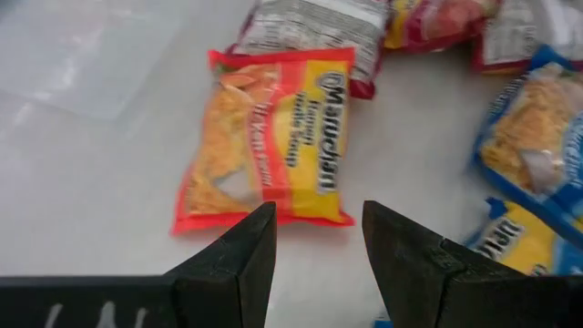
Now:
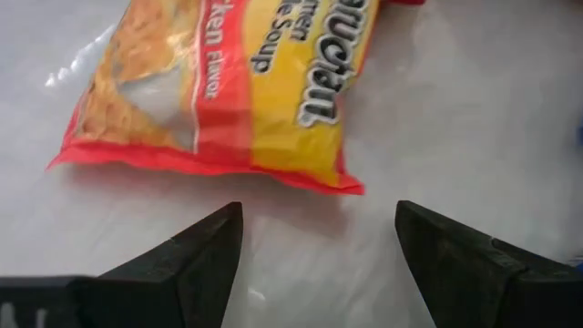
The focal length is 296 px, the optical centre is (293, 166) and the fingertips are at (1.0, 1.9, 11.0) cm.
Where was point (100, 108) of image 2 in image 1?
[201, 195]
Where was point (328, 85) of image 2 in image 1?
[328, 169]
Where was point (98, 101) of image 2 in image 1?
[199, 191]
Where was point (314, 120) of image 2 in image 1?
[324, 190]
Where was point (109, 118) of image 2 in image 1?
[207, 200]
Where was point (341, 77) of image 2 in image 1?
[334, 164]
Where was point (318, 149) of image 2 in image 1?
[328, 205]
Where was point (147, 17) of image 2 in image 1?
[216, 137]
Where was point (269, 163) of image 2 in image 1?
[302, 215]
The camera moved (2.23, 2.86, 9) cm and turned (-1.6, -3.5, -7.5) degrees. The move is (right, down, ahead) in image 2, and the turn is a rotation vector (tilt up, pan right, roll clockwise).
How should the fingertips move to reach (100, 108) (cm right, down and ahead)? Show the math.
In image 1: (201, 195)
Lens distortion: small
Without the rotation = (201, 195) rotated by (1.6, 3.5, 7.5) degrees = (218, 175)
Parallax in x = 218 - 100 = 118 px
Pixels from centre = 218 - 293 = -75 px
Depth = (focal length * move right - pixels from centre * move ahead) / parallax = (296 * 2.23 - (-75) * 9) / 118 = (660.08 - (-675)) / 118 = 1335.08 / 118 = 11.3 cm
Right of the camera = (x - centre x) * depth / focal length = (100 - 293) * 11.3 / 296 = -7.4 cm
Down from the camera = (y - centre y) * depth / focal length = (108 - 166) * 11.3 / 296 = -2.2 cm
Offset = (right, down, depth) - fingertips = (-7.4, -2.2, 11.3) - (1.0, 1.9, 11.0) = (-8.4, -4.1, 0.3) cm
If I closed now, would that point be between the fingertips? no
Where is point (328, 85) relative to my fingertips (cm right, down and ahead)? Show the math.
In image 1: (328, 169)
Lens distortion: small
Without the rotation = (328, 169) rotated by (1.6, 3.5, 7.5) degrees = (346, 167)
Parallax in y = 167 - 85 = 82 px
Pixels from centre = 167 - 166 = 1 px
Depth = (focal length * move down - pixels from centre * move ahead) / parallax = (296 * 2.86 - 1 * 9) / 82 = (846.56 - 9) / 82 = 837.56 / 82 = 10.2 cm
Right of the camera = (x - centre x) * depth / focal length = (328 - 293) * 10.2 / 296 = 1.2 cm
Down from the camera = (y - centre y) * depth / focal length = (85 - 166) * 10.2 / 296 = -2.8 cm
Offset = (right, down, depth) - fingertips = (1.2, -2.8, 10.2) - (1.0, 1.9, 11.0) = (0.2, -4.7, -0.8) cm
If I closed now, would that point be between the fingertips? no
